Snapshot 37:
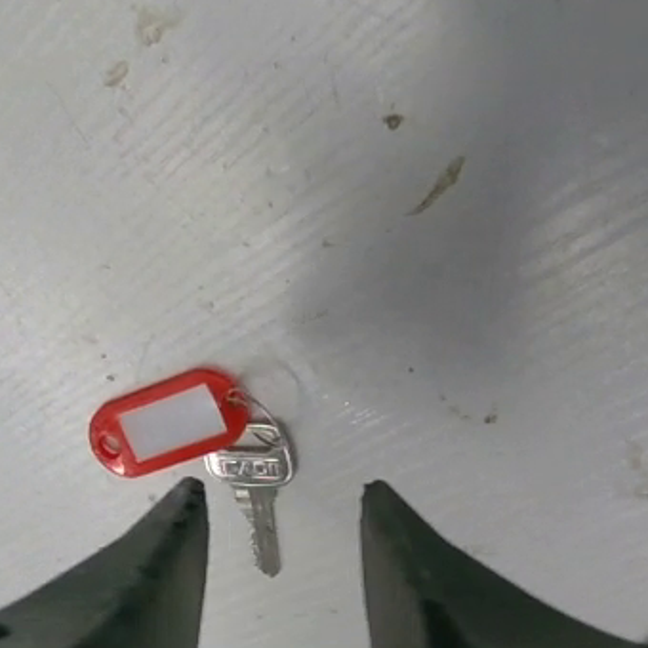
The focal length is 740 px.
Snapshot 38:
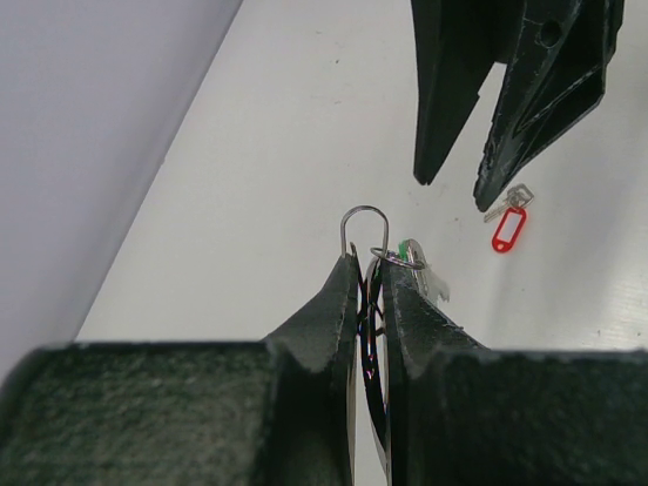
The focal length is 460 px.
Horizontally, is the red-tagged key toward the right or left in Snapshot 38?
right

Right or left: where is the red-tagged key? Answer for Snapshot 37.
left

